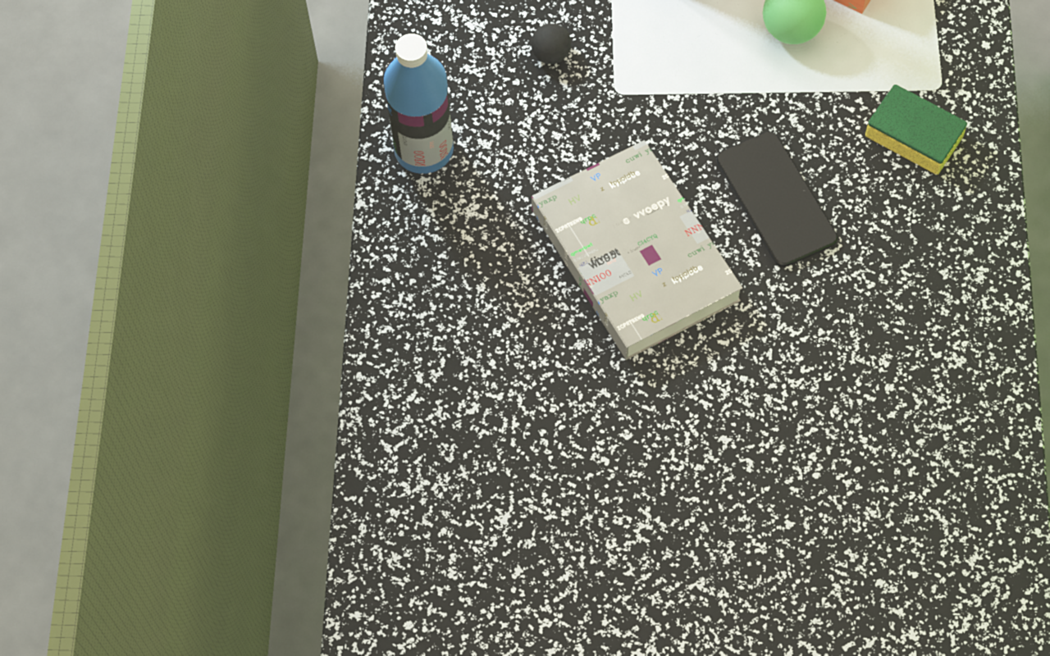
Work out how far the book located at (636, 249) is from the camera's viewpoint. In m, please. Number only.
2.1
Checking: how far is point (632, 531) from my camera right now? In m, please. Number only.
2.0
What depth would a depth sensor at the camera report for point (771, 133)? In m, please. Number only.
2.2
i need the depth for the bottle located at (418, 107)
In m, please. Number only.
2.1
